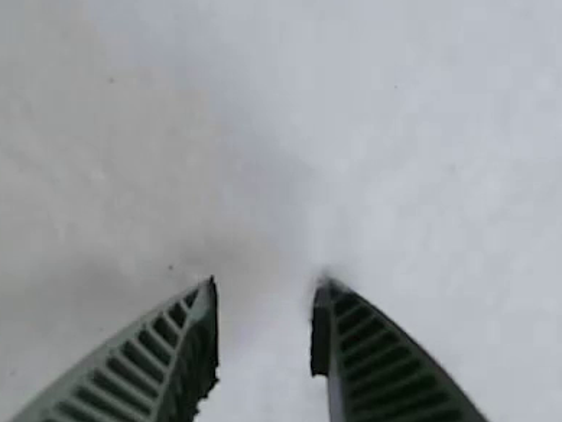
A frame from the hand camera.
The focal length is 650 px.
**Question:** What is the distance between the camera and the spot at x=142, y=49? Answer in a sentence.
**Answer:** The range from the camera to the spot at x=142, y=49 is 140 millimeters.

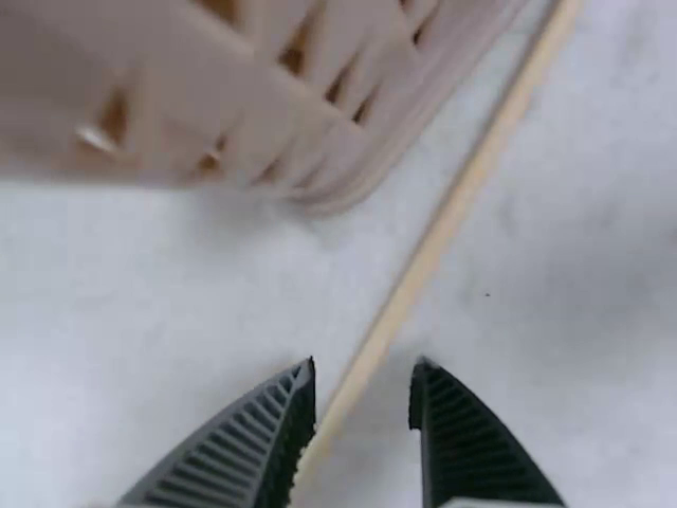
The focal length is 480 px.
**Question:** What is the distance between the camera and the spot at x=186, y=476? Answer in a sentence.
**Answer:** The range from the camera to the spot at x=186, y=476 is 86 millimeters.

